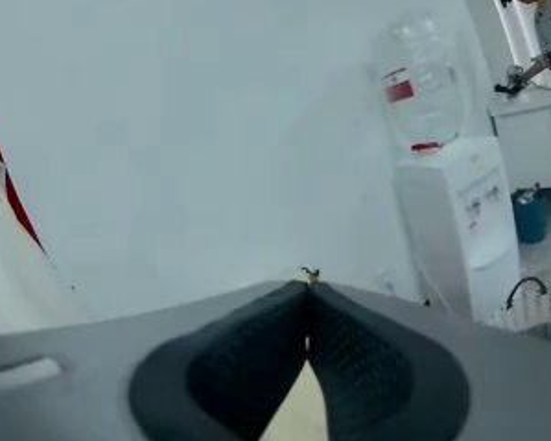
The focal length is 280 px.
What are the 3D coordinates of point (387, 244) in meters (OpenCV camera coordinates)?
(0.456, 0.112, 1.109)

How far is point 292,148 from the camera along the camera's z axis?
881 millimetres

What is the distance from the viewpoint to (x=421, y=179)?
853 mm

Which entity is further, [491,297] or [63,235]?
[491,297]

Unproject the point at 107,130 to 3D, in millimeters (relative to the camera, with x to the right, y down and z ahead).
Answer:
(-447, -213, 659)

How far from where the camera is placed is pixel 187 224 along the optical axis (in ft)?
2.567

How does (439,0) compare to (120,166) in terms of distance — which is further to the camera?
(439,0)

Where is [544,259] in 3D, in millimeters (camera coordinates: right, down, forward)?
(1415, 305, 1142)

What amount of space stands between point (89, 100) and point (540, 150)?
225.6 centimetres

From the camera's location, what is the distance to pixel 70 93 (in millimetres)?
601

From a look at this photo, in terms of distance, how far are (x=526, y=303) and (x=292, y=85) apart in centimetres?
102.1

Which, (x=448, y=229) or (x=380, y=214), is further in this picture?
(x=380, y=214)

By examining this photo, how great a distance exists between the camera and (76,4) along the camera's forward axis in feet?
1.798

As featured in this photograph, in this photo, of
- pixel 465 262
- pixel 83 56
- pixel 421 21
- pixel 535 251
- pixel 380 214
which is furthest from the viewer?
pixel 535 251

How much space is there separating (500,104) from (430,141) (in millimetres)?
1242

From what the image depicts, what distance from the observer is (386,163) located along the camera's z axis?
3.481 feet

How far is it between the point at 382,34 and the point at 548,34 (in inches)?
52.28

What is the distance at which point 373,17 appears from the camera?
953 mm

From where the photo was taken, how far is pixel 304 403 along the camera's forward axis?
0.614 meters

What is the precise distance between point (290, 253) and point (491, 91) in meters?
1.814

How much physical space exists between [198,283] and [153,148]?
393mm

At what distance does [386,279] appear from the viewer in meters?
1.125

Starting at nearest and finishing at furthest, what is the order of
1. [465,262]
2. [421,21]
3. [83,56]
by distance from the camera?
[83,56] → [421,21] → [465,262]
